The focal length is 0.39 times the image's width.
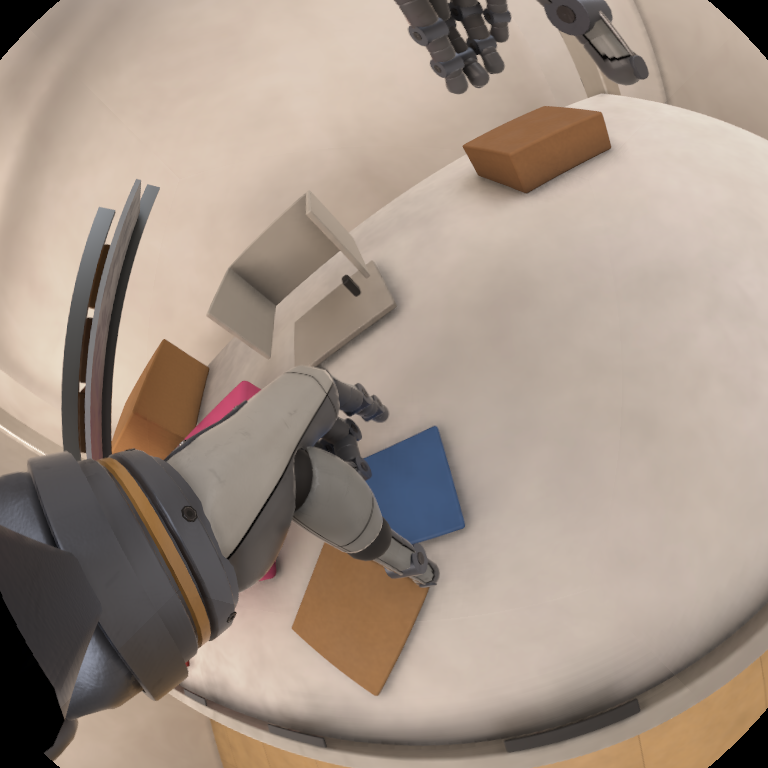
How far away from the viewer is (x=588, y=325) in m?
0.185

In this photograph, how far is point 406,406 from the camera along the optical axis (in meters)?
0.251

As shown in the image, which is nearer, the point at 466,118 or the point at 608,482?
the point at 608,482

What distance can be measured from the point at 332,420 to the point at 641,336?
0.209 m

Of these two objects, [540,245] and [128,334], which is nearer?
[540,245]

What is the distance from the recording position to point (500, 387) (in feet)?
0.683

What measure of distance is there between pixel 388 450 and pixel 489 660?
0.169 m

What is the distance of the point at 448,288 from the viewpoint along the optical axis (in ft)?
0.959

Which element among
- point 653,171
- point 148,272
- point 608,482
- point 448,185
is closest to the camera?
point 608,482

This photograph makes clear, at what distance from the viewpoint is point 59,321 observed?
0.621 metres

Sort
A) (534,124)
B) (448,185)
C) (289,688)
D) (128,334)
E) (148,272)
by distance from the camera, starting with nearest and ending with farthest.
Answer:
1. (289,688)
2. (534,124)
3. (448,185)
4. (148,272)
5. (128,334)

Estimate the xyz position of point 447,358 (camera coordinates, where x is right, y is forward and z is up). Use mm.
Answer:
(53, 250, 21)

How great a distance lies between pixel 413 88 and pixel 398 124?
11.4 centimetres

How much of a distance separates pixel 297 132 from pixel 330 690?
3.120 ft

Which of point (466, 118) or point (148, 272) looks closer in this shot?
point (466, 118)

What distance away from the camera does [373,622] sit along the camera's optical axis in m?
0.164

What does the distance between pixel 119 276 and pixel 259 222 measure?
0.446 metres

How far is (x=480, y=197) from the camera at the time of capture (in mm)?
347

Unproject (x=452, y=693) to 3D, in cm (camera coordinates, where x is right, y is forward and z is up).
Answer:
(4.2, 11.3, -19.1)

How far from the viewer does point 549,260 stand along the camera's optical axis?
0.233 metres

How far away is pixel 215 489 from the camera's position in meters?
0.064

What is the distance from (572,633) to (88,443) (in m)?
0.507

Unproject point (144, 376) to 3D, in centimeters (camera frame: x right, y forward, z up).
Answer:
(-49.9, 49.4, 1.6)
